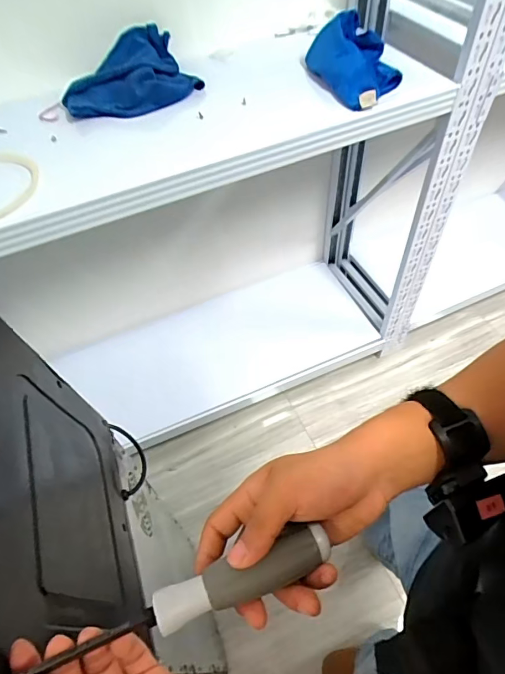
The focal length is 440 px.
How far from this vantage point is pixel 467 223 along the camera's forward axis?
1716 millimetres

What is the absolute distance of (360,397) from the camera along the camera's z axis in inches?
57.14

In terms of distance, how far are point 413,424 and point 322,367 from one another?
1157 millimetres

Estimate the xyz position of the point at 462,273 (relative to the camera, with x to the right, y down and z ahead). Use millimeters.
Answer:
(747, -226, 1575)

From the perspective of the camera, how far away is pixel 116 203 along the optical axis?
70.6cm

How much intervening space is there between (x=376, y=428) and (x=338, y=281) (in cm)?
138.8

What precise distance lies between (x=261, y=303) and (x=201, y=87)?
83.6 cm

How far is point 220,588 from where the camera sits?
267 millimetres

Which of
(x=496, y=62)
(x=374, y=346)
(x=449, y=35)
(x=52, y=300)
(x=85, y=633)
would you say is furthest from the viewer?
(x=374, y=346)

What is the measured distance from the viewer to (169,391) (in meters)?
1.62

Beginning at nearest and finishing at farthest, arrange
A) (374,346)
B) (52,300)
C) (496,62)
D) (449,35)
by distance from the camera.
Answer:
(496,62), (449,35), (52,300), (374,346)

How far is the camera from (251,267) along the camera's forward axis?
1551mm

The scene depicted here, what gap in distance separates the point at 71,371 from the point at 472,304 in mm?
1399

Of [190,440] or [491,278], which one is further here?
[491,278]

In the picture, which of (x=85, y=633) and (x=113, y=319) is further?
(x=113, y=319)

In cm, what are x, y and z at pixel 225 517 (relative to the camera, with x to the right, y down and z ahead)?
(-1.8, 12.4, 30.2)

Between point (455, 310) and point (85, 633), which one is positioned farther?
point (455, 310)

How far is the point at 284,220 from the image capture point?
1.41 meters

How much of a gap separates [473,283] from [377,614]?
109.2 centimetres

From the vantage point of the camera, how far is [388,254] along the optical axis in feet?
5.34

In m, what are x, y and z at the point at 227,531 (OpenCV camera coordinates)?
(-0.017, 0.133, 0.301)

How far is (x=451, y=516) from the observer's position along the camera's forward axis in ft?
0.97

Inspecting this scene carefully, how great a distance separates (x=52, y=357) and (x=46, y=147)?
747 mm
